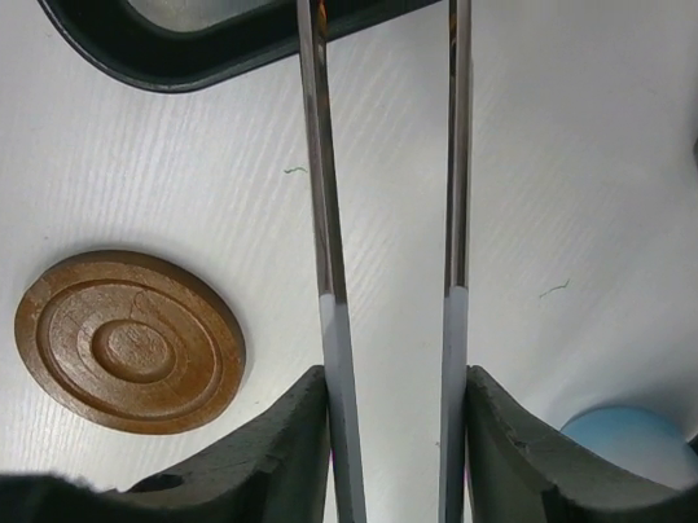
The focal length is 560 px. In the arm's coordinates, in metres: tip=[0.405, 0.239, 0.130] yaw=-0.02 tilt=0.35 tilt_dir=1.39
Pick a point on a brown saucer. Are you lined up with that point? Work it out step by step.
Brown saucer: pixel (128, 330)
Going straight down, the gripper lands at: (383, 212)
Offset right in the picture ≈ -0.127 m
Offset up in the picture ≈ -0.059 m
Picture right, in the arm's axes = (cos(yaw), sin(yaw)) = (cos(-0.02), sin(-0.02)) = (1.000, -0.020)
Picture up, in the arm's axes = (-sin(yaw), cos(yaw)) = (0.020, 1.000)
Move = offset right · picture right + offset up · picture up = -0.127 · (1.000, -0.020) + (-0.059) · (0.020, 1.000) = (-0.128, -0.056) m
Target = tip + move = (0.405, 0.239) + (-0.128, -0.056) = (0.277, 0.183) m
Length of the move = √((-0.128)² + (-0.056)²) = 0.140 m
Lined up (within 0.02 m)? 0.140 ≥ 0.02, so no
